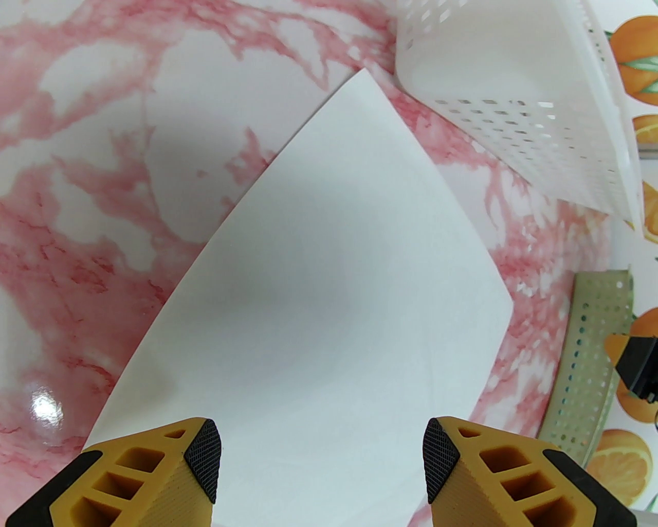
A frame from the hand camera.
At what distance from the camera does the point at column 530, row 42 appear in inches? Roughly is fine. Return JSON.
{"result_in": 3}
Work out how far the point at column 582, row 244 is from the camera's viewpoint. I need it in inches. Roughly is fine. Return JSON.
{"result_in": 14}
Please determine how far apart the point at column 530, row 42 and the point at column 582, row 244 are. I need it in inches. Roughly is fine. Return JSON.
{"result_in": 16}
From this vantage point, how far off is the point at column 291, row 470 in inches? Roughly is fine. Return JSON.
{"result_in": 5}
